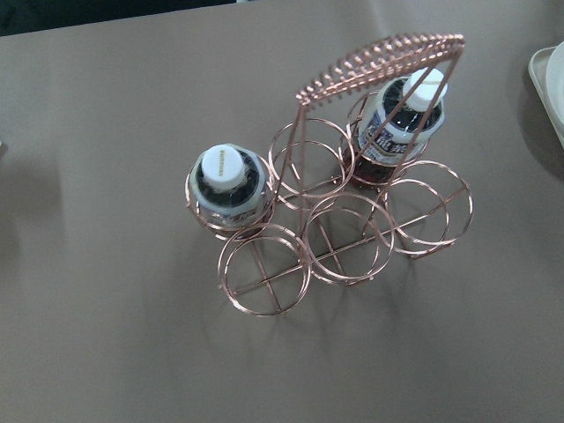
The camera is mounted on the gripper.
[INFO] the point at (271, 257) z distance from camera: 19.6 inches
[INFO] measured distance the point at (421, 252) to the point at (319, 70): 11.3 inches
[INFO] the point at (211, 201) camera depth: 13.0 inches
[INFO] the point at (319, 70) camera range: 22.4 inches
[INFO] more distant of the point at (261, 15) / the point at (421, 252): the point at (261, 15)
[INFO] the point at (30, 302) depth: 18.6 inches
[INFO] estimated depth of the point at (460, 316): 19.1 inches
